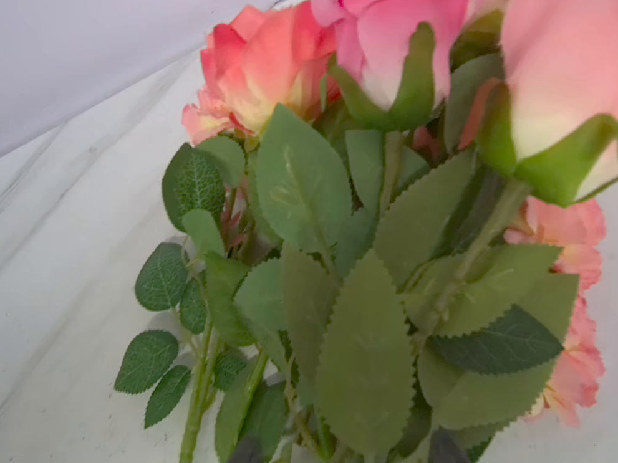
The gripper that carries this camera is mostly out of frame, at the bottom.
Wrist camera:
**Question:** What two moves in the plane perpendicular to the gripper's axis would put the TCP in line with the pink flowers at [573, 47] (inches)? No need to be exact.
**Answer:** right: 3 inches, up: 3 inches

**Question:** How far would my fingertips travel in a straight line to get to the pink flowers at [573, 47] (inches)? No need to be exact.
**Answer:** 5 inches

